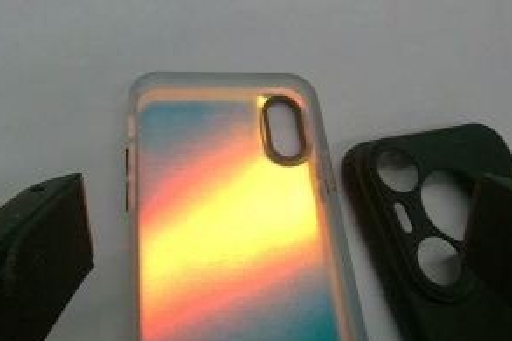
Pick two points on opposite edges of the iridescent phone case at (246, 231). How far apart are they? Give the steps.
Actual size: about 7.5 cm
Edge pixels: (137, 234), (343, 230)
Size in the image = sqrt((343 - 137)^2 + (234 - 230)^2) = 206 px
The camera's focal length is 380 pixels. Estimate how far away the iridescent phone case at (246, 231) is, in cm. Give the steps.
Depth = focal length * actual size / size in the image = 380 * 7.5 / 206 = 13.8 cm
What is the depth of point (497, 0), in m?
0.22
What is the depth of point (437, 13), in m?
0.20
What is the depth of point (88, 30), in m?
0.16
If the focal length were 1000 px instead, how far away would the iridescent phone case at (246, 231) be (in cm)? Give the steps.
Depth = focal length * actual size / size in the image = 1000 * 7.5 / 206 = 36.4 cm
